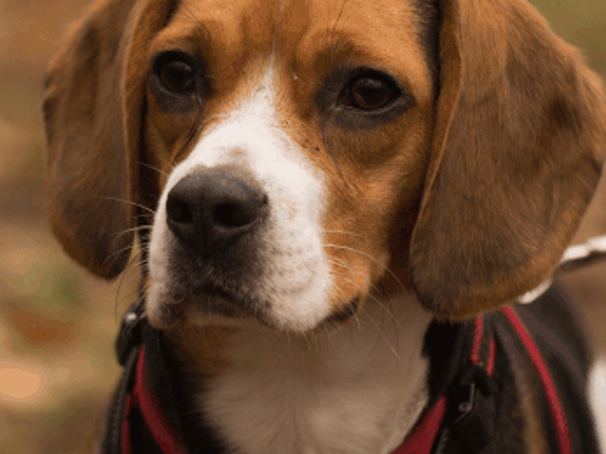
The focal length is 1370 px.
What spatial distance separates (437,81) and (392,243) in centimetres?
32

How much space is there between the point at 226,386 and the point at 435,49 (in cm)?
75

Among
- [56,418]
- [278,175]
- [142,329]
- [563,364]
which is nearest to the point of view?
[278,175]

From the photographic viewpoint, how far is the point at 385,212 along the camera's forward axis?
2469mm

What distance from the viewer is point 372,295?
8.31 feet

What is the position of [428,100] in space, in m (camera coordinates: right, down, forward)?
(0.23, -0.23, 2.53)

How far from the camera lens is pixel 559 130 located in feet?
8.55

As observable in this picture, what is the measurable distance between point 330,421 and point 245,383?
7.0 inches

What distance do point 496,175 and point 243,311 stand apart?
1.77 ft

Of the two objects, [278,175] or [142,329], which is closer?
[278,175]

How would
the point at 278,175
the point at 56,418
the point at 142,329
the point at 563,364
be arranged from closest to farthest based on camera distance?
the point at 278,175 < the point at 142,329 < the point at 563,364 < the point at 56,418

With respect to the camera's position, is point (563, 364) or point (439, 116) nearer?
point (439, 116)

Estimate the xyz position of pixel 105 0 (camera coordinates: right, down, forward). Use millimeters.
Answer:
(-397, -455, 2822)

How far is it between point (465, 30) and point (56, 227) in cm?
89

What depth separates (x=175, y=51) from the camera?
2536 mm

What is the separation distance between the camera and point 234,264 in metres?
2.25

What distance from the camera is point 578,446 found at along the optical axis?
3081 millimetres

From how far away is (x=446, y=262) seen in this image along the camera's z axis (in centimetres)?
241

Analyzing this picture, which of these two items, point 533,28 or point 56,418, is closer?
point 533,28

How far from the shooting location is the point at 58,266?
7.43 meters

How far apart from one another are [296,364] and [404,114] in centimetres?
50

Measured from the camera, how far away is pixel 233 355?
2557mm

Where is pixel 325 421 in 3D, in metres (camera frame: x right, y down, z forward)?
(0.04, 0.36, 2.55)
